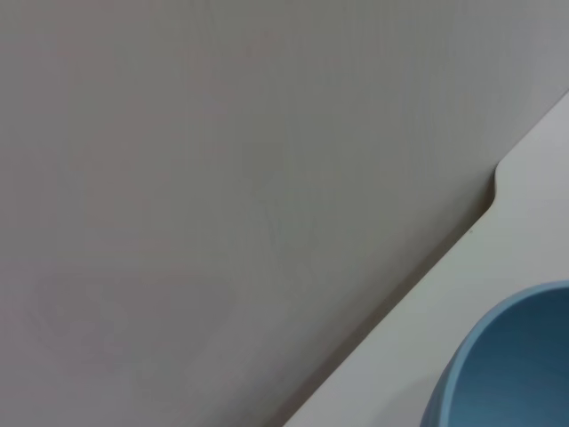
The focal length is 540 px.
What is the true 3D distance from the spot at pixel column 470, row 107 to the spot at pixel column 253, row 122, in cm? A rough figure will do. 22
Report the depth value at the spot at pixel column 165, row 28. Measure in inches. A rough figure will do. 9
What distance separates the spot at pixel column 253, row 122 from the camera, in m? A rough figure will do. 0.27
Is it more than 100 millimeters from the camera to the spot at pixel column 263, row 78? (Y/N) Y
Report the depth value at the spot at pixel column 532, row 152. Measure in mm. 486
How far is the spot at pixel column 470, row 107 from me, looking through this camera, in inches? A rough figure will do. 16
